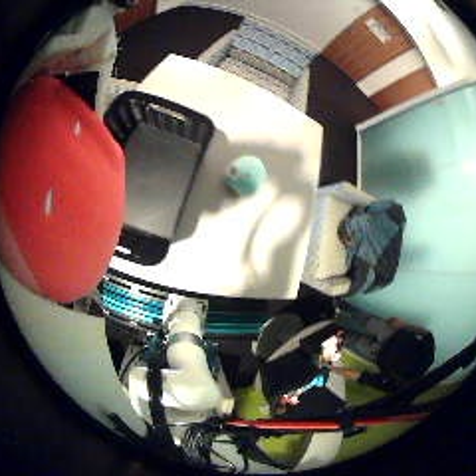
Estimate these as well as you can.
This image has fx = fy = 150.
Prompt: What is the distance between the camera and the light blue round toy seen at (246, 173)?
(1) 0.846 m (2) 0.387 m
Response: 2

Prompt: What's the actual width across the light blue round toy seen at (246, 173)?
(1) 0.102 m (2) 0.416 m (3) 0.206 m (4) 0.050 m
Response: 1

